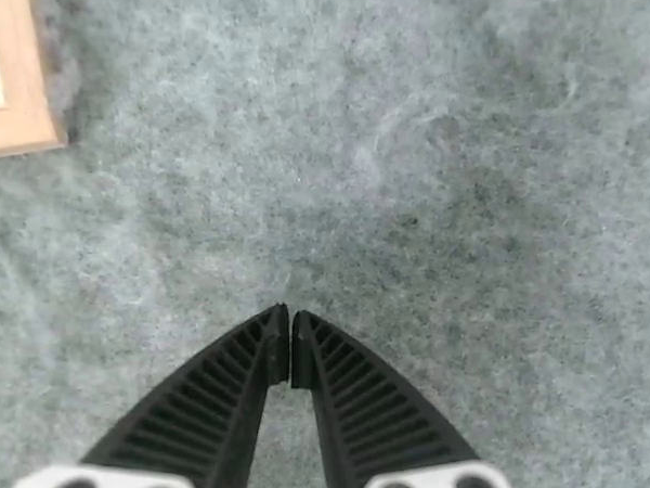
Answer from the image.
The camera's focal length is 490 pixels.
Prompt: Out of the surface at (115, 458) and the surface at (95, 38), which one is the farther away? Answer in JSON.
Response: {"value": "surface at (95, 38)"}

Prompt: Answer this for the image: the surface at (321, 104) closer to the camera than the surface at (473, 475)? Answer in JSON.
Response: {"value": false}

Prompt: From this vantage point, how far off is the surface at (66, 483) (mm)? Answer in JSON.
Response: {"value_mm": 71}

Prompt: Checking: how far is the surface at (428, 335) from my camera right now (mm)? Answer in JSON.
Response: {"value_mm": 145}

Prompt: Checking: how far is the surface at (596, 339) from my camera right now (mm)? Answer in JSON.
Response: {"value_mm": 150}

